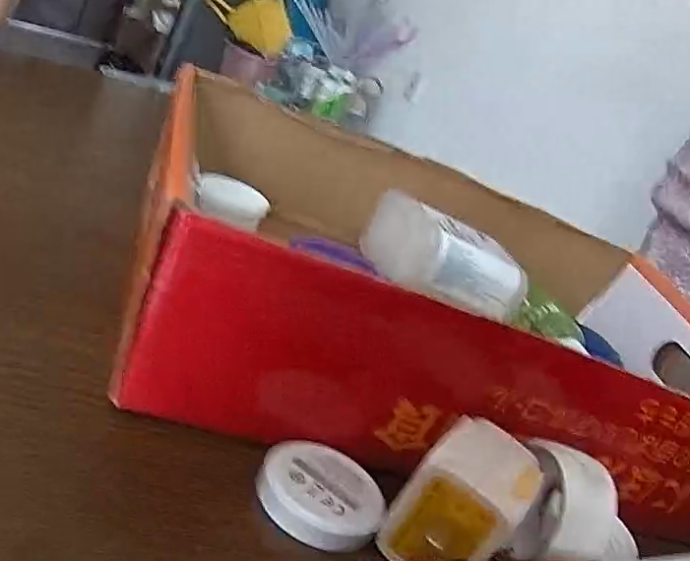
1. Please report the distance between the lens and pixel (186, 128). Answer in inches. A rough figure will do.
About 11 inches.
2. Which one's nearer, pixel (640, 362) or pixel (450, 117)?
Pixel (640, 362) is closer.
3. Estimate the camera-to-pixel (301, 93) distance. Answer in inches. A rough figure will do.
Maybe 83 inches.
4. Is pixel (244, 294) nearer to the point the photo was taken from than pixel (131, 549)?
nope
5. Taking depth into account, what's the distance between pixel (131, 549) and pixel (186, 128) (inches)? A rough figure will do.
Approximately 6 inches.
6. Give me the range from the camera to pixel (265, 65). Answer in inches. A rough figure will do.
About 96 inches from the camera.
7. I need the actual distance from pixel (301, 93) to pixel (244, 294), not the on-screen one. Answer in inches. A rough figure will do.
My estimate is 78 inches.
